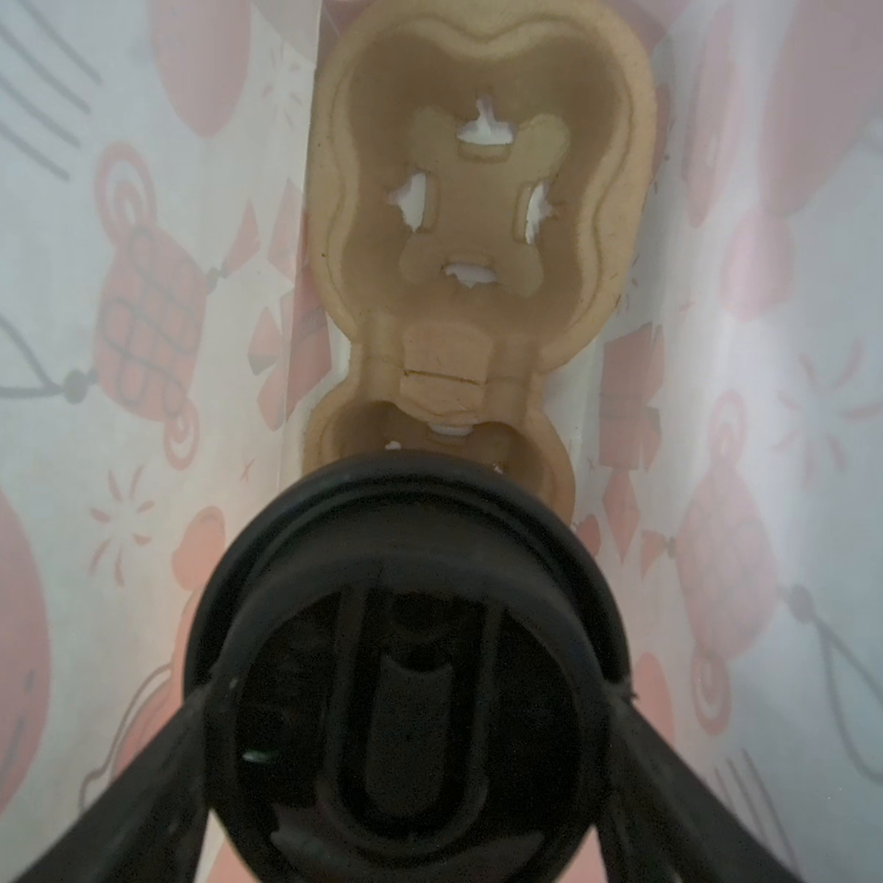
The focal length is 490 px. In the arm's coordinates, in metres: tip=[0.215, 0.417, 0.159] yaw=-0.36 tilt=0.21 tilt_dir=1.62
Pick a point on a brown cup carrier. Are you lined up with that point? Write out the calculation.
Brown cup carrier: at (459, 347)
Going straight down, the gripper lands at: (393, 709)
Error right in the image ≈ 0.016 m
Error up in the image ≈ 0.052 m
Image right, in the arm's axes = (cos(yaw), sin(yaw)) = (cos(-0.36), sin(-0.36)) = (0.936, -0.352)
Image up, in the arm's axes = (-sin(yaw), cos(yaw)) = (0.352, 0.936)
Move = error right × image right + error up × image up = 0.016 × (0.936, -0.352) + 0.052 × (0.352, 0.936) = (0.033, 0.043) m
New position = tip + move = (0.215, 0.417) + (0.033, 0.043) = (0.248, 0.460) m
Length of the move = √(0.033² + 0.043²) = 0.054 m
Lined up (within 0.02 m)? 0.054 ≥ 0.02, so no
